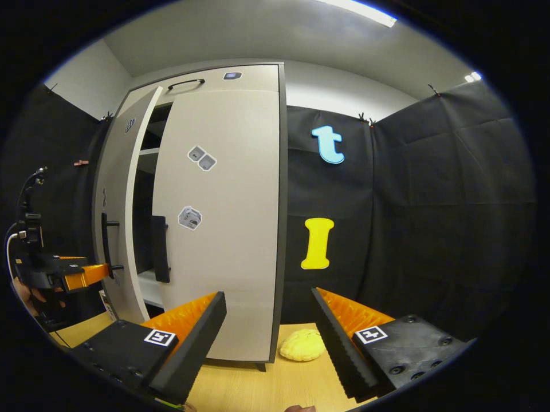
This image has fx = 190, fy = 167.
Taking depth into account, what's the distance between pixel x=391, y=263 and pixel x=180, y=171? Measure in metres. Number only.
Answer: 1.032
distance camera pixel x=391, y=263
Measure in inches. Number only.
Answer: 31.5
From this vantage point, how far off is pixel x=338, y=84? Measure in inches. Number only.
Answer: 45.1
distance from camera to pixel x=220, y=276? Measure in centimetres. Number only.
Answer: 32.0
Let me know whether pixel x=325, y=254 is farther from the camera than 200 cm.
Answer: No.
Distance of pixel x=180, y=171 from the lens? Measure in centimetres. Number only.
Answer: 31.9
